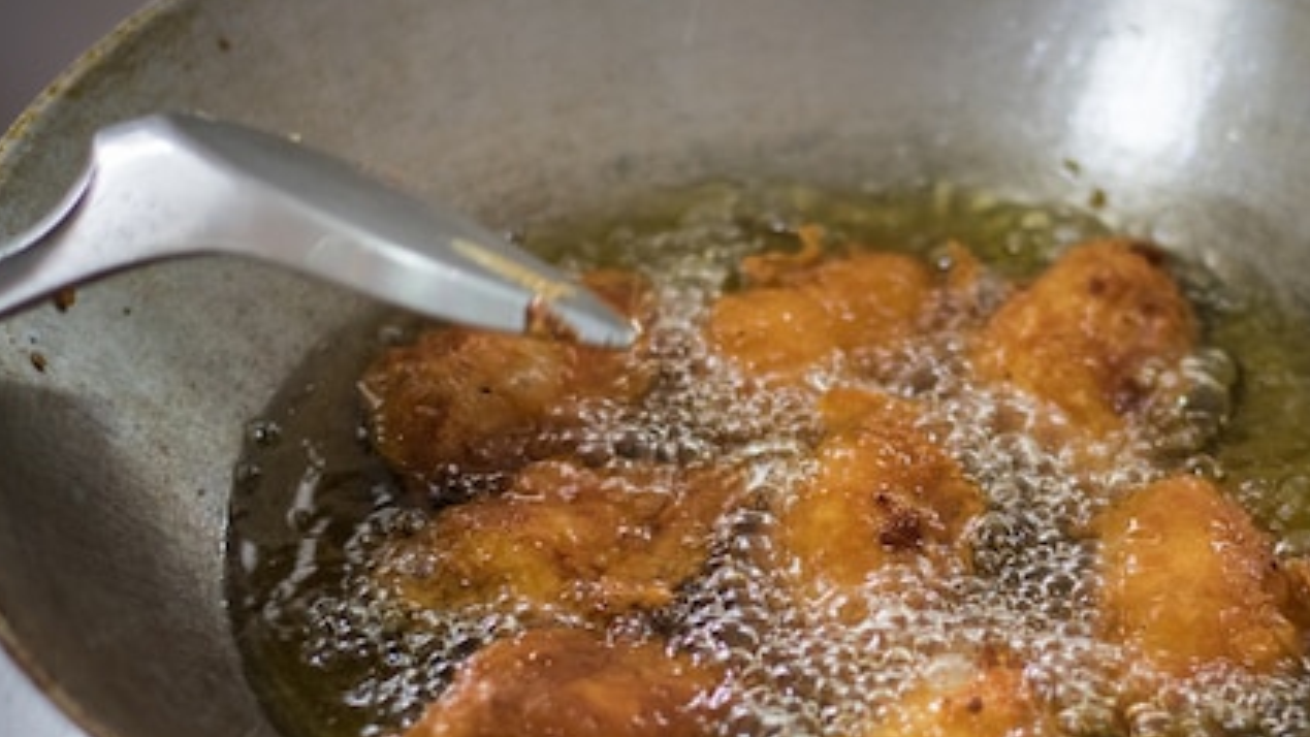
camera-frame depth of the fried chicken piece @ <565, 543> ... 53 cm
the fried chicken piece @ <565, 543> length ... 7 cm
